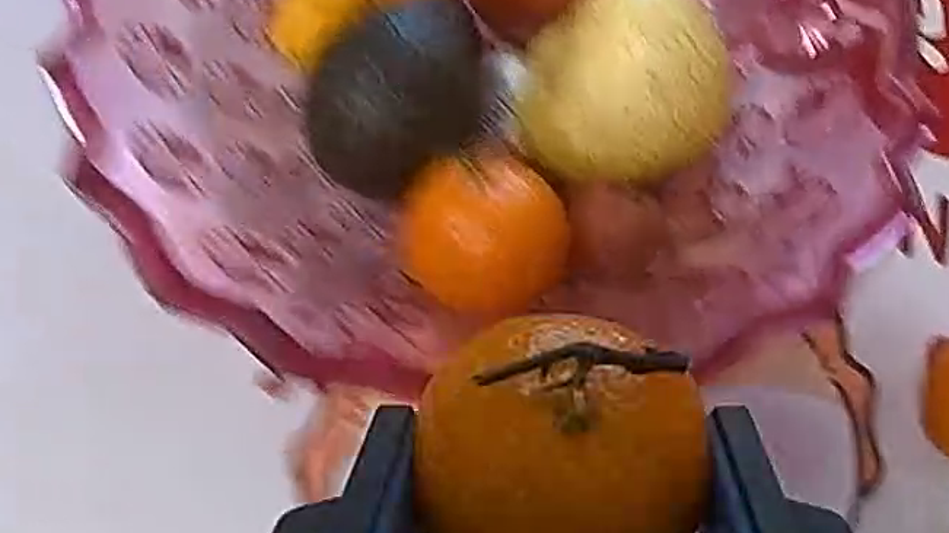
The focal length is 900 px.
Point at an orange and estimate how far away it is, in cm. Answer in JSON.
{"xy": [556, 479], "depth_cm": 10.0}
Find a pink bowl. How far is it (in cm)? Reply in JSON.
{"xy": [175, 92], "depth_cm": 26.4}
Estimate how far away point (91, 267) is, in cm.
27.2
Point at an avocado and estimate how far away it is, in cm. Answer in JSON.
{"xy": [403, 79], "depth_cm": 25.8}
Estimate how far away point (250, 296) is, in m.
0.208
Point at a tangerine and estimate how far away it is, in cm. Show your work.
Position in the image: (483, 223)
Opposite edges: (398, 233), (569, 233)
Size in the image = 569 - 398 = 171 px
True size ≈ 4.5 cm
Depth = focal length × true size / size in the image = 900 × 4.5 / 171 = 23.7 cm
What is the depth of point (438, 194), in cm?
23.4
